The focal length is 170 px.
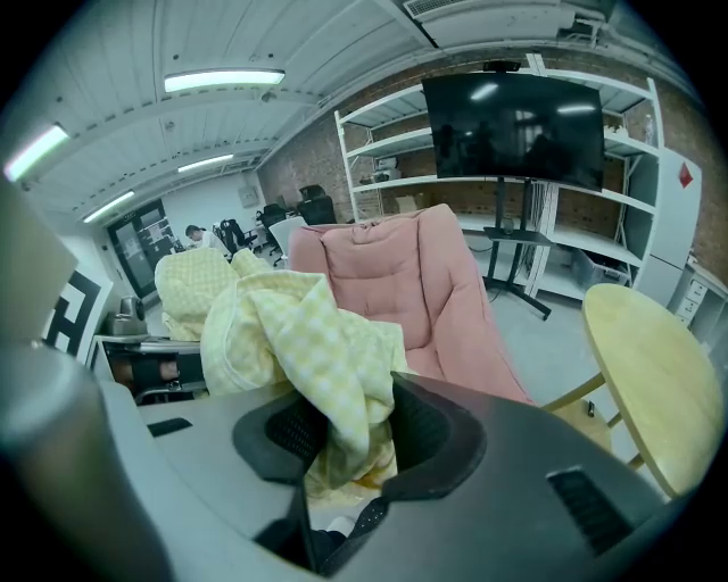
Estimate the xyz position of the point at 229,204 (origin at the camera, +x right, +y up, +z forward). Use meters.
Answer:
(-4.160, 2.602, 4.206)

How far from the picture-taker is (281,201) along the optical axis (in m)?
3.567

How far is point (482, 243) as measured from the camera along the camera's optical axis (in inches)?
71.35

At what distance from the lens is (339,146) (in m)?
2.404

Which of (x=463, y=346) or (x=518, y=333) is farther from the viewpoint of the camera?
(x=518, y=333)

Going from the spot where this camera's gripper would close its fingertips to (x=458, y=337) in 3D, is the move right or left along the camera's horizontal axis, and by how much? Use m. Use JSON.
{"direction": "right", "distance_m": 0.272}

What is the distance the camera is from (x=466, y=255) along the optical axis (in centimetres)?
49.6

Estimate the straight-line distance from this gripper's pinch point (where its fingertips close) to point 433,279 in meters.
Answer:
0.528

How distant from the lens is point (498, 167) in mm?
797

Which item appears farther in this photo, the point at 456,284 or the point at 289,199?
the point at 289,199

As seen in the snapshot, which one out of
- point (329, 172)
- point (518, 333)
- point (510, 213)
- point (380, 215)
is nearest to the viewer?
point (518, 333)

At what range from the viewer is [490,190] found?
1494mm

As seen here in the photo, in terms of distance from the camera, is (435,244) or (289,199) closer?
(435,244)

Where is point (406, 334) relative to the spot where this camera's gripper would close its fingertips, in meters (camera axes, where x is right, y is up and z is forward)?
(0.163, -0.117, 0.493)

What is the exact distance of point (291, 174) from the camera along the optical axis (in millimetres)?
3505

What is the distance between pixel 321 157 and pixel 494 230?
3197mm

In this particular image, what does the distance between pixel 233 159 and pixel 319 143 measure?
2797mm

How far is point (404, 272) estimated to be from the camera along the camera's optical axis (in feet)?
2.070

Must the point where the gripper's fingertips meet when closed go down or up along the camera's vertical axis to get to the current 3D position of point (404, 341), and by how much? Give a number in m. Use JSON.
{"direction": "down", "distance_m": 0.143}

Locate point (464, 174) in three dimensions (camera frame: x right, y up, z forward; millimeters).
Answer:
(680, 764, 932)

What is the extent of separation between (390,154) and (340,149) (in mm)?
1050

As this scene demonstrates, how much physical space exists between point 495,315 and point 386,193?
6.856 ft

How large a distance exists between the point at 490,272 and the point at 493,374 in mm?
1330

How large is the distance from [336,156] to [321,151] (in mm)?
437

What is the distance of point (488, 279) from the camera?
1342mm

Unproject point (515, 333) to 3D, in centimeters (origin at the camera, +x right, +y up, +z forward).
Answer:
(110.5, -33.3, 98.2)

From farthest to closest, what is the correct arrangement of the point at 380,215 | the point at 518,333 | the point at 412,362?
the point at 380,215
the point at 518,333
the point at 412,362
